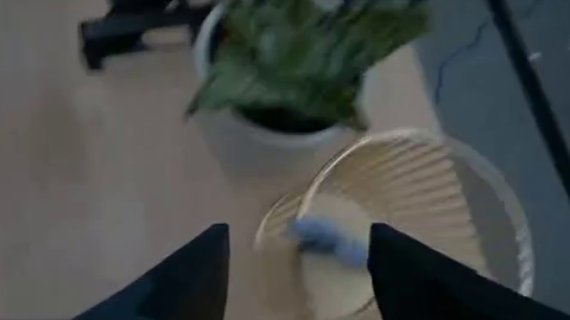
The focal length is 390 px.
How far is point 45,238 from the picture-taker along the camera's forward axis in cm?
32.0

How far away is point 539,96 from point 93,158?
57.28 inches

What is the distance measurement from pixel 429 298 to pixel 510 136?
4.611ft

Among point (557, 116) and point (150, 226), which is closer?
point (150, 226)

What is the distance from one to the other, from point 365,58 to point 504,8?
5.135 feet

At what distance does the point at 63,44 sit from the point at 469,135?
120.4 cm

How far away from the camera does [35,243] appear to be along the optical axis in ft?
1.042

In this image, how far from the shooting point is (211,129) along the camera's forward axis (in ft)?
1.229

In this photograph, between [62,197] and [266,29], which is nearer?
[266,29]

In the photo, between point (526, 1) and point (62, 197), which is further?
point (526, 1)

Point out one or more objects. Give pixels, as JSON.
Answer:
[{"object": "gold wire basket", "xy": [418, 221]}]

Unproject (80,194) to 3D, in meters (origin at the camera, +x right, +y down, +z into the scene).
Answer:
(-0.186, 0.032, 0.335)

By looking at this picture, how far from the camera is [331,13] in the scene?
0.143 meters

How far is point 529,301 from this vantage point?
0.211 ft

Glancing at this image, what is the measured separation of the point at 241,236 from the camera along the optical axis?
353mm

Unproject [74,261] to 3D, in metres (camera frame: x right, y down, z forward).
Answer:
(-0.184, 0.089, 0.320)

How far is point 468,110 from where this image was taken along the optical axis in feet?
4.213

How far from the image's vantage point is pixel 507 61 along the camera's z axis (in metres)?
1.363
